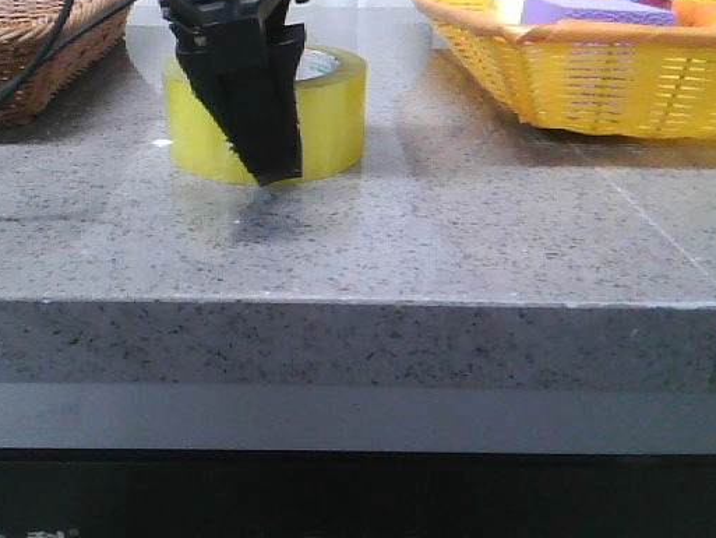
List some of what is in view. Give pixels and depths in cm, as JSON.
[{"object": "purple sponge block", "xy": [631, 10], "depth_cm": 53.3}, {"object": "yellow woven plastic basket", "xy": [628, 81], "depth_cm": 34.1}]
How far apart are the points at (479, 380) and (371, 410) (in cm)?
5.2
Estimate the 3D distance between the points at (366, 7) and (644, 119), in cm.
52.0
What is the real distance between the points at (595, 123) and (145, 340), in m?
0.257
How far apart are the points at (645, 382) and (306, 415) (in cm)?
13.4
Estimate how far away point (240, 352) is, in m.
0.259
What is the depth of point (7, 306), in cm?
25.3
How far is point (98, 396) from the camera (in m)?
0.291
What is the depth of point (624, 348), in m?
0.253
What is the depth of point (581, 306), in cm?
24.8
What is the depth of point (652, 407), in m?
0.290
